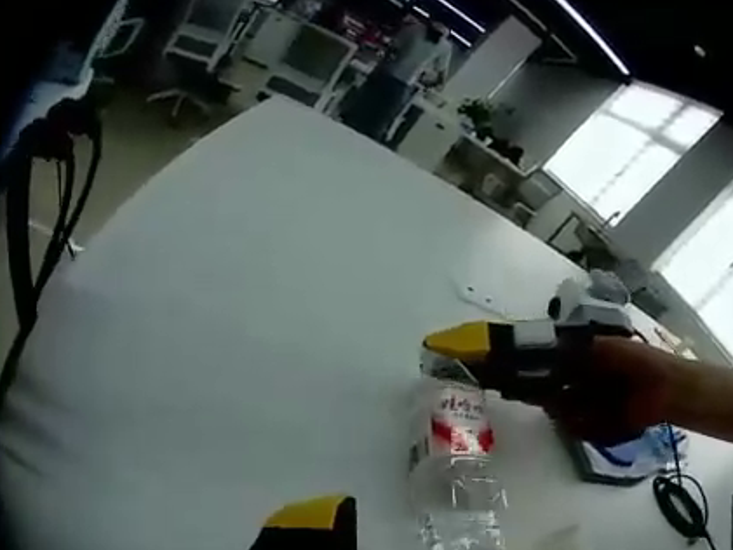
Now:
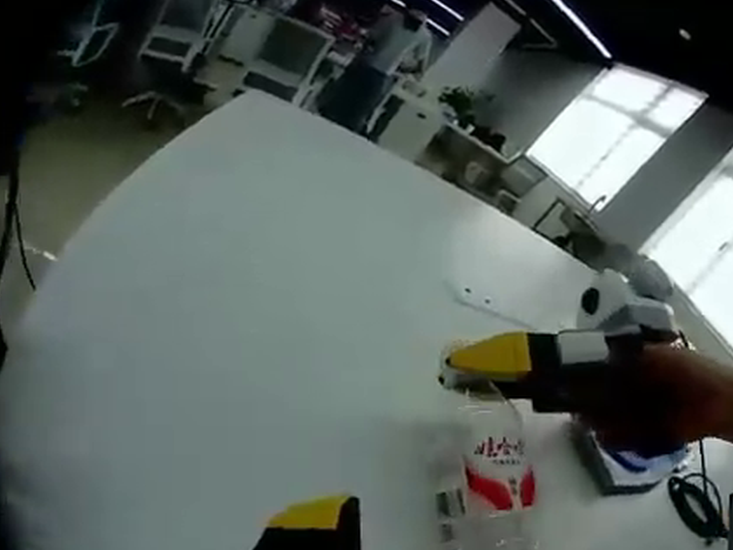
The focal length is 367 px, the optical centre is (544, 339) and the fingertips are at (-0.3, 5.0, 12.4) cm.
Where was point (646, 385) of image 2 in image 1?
[600, 373]
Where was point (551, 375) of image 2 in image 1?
[506, 355]
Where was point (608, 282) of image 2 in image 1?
[568, 285]
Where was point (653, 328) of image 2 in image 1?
[604, 323]
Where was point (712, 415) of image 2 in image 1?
[659, 399]
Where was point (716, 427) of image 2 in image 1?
[665, 412]
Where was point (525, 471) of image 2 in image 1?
[483, 426]
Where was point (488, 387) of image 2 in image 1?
[463, 373]
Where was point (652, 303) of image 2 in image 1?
[605, 304]
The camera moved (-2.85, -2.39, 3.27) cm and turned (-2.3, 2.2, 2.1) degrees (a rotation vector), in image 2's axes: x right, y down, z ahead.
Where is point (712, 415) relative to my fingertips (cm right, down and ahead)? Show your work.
In image 1: (659, 399)
Lens distortion: too large to triangulate
Depth ≈ 25.3 cm
Right of the camera ≈ 12.8 cm
Down from the camera ≈ 5.8 cm
From the fingertips = (right, down, depth) - fingertips = (12.8, 5.8, 25.3) - (-0.3, 5.0, 12.4) = (13.1, 0.8, 12.9) cm
Between the fingers? no
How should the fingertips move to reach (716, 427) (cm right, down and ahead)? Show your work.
In image 1: (665, 412)
Lens distortion: too large to triangulate
Depth ≈ 25.5 cm
Right of the camera ≈ 13.3 cm
Down from the camera ≈ 6.8 cm
From the fingertips = (right, down, depth) - fingertips = (13.3, 6.8, 25.5) - (-0.3, 5.0, 12.4) = (13.6, 1.8, 13.1) cm
Between the fingers? no
